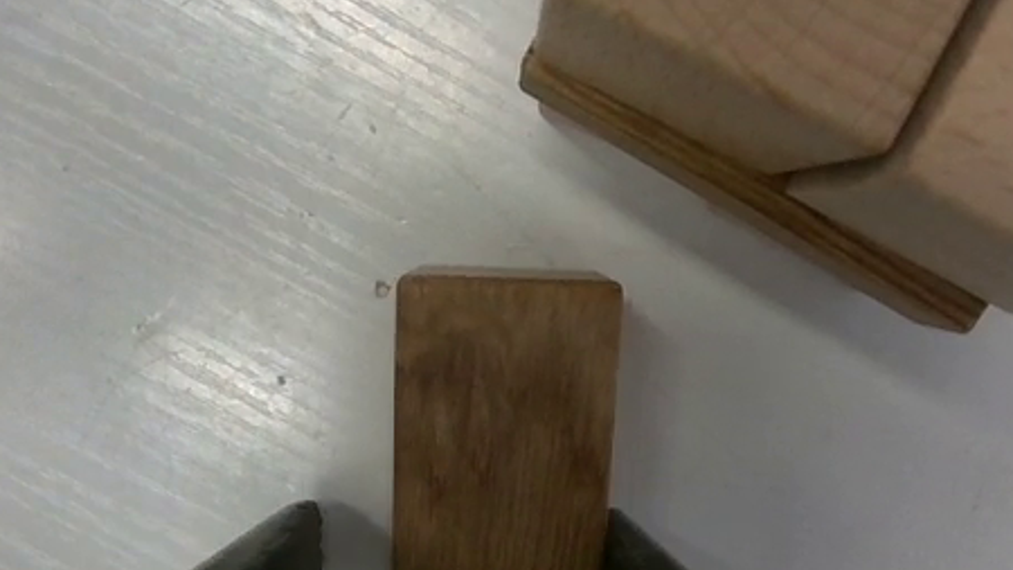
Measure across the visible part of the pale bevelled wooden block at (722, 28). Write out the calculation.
Actual span ≈ 3.5 cm
Edge pixels: (539, 28), (953, 28)
Span in the image = 953 - 539 = 414 px
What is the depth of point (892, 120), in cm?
6.8
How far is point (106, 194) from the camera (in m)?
0.143
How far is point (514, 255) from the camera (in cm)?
14.3
